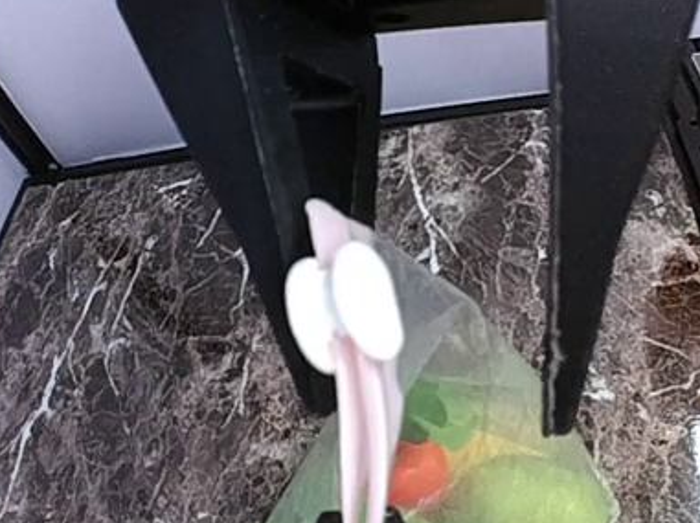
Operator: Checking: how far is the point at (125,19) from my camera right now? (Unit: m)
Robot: Approximately 0.085 metres.
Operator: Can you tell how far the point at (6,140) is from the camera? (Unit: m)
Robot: Approximately 0.697 metres.
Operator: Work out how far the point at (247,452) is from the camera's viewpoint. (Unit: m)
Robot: Approximately 0.444 metres.
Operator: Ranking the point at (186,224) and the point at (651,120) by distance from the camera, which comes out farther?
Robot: The point at (186,224).
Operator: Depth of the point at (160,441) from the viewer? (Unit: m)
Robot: Approximately 0.465 metres.
